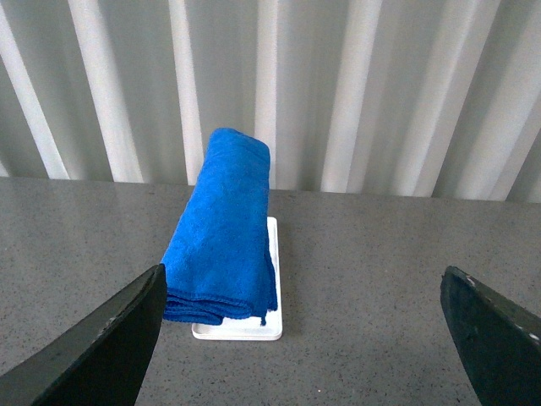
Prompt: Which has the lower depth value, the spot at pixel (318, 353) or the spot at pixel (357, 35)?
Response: the spot at pixel (318, 353)

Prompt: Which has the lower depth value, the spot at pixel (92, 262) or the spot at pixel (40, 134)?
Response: the spot at pixel (92, 262)

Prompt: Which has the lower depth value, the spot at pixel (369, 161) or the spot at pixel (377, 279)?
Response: the spot at pixel (377, 279)

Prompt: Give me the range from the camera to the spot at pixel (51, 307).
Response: 42.7 cm

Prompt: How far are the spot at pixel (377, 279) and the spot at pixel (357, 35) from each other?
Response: 39.4 cm

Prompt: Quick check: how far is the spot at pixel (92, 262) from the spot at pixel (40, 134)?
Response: 33.4 cm

